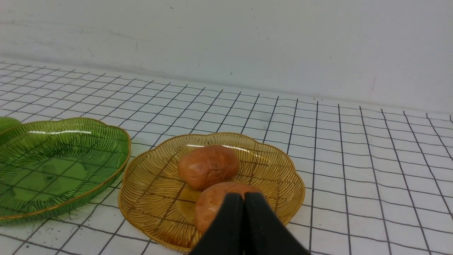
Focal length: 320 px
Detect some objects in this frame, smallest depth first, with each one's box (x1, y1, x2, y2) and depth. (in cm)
brown potato: [195, 182, 262, 234]; 38.8 cm
brown potato: [178, 145, 239, 190]; 45.9 cm
amber glass plate: [119, 133, 305, 253]; 47.0 cm
green glass plate: [0, 118, 131, 224]; 52.7 cm
green object: [0, 117, 22, 134]; 56.8 cm

